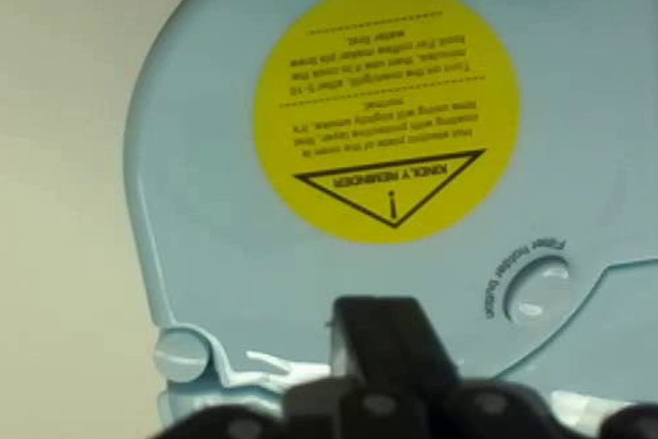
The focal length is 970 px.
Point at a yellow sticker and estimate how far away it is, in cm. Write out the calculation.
Position in the image: (388, 113)
Edge pixels: (252, 114), (519, 114)
Size in pixels = 519 - 252 = 267 px
Real size ≈ 6.4 cm
Distance from the camera = focal length × real size / size in pixels = 970 × 6.4 / 267 = 23.3 cm
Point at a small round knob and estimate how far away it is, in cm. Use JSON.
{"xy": [183, 354], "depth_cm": 26.2}
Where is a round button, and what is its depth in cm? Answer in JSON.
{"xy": [537, 291], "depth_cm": 24.8}
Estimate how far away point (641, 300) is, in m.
0.249
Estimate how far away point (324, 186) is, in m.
0.244
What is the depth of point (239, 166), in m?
0.246
